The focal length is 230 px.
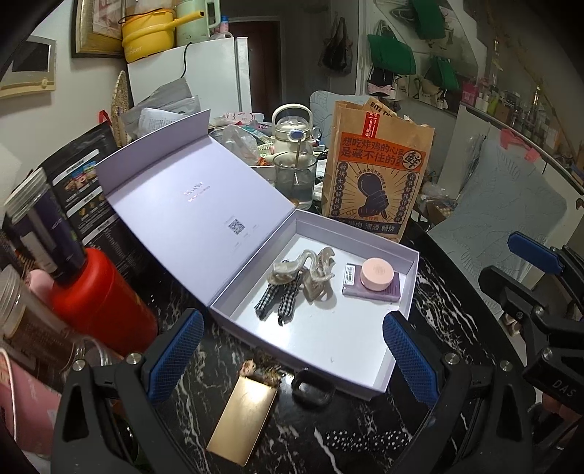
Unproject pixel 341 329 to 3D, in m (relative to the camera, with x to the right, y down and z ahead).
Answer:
(0.069, 0.113, 0.287)

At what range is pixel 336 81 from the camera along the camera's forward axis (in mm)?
1808

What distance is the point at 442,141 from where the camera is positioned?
5.215ft

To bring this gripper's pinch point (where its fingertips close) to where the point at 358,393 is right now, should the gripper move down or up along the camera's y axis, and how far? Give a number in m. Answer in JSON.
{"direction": "down", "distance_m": 0.136}

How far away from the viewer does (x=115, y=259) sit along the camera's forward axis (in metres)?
0.265

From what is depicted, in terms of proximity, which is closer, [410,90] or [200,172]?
[200,172]

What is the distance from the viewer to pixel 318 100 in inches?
29.61

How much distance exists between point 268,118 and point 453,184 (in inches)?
121.18

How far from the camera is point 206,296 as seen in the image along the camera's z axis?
0.253 meters

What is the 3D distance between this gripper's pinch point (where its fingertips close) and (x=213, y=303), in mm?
159

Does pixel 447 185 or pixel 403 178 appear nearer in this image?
pixel 403 178

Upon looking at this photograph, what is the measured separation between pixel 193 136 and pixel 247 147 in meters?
0.134

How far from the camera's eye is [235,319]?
296mm

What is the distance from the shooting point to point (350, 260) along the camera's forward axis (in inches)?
14.59

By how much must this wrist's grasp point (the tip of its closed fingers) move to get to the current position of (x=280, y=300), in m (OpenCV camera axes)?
(-0.016, 0.043, 0.188)

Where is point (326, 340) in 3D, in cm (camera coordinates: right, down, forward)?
(4.7, 12.3, 27.6)

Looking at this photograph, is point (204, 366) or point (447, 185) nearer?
point (204, 366)

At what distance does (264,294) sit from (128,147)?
0.287 m

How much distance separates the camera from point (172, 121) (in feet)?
1.270

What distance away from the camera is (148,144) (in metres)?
0.256

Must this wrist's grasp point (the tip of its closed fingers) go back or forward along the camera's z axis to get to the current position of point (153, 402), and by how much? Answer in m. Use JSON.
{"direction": "back", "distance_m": 0.080}

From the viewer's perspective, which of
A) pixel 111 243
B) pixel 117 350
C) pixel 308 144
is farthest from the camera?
pixel 308 144

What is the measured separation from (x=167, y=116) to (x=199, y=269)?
0.377 meters

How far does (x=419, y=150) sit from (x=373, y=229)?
0.163 meters

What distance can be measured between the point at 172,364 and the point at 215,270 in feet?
0.682

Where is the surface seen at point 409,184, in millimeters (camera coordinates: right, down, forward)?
(190, -100, 314)

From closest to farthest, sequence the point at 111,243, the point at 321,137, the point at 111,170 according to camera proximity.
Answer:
the point at 111,170
the point at 111,243
the point at 321,137
